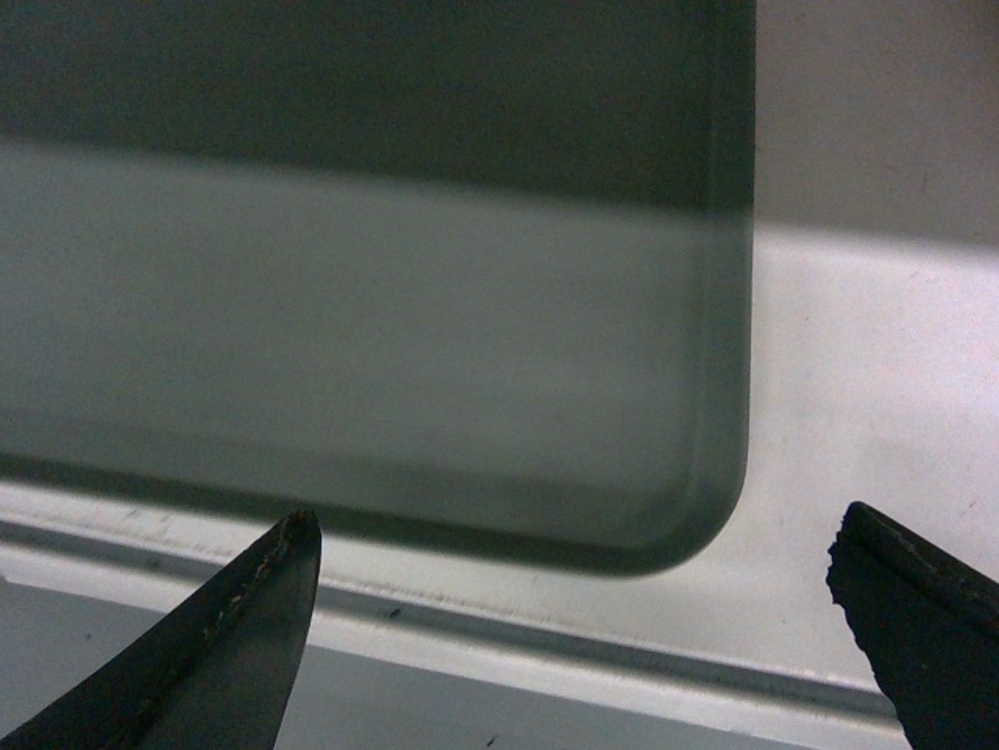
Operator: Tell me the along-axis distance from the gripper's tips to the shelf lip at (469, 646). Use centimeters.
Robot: Approximately 2.9 centimeters.
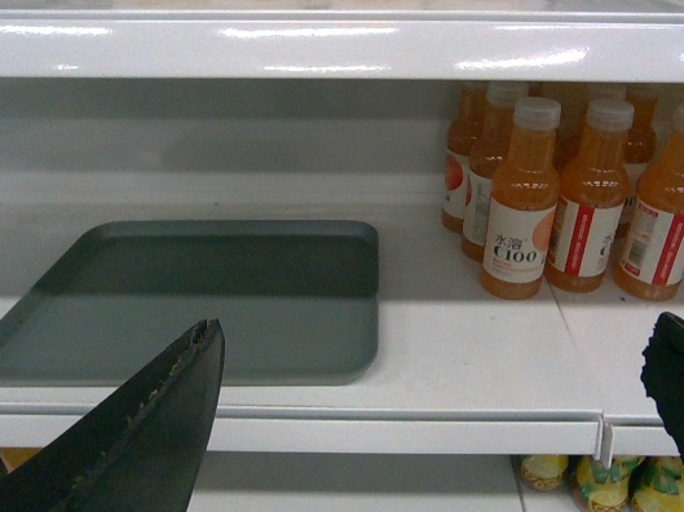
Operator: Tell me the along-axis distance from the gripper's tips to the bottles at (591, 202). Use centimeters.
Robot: Approximately 35.3 centimeters.
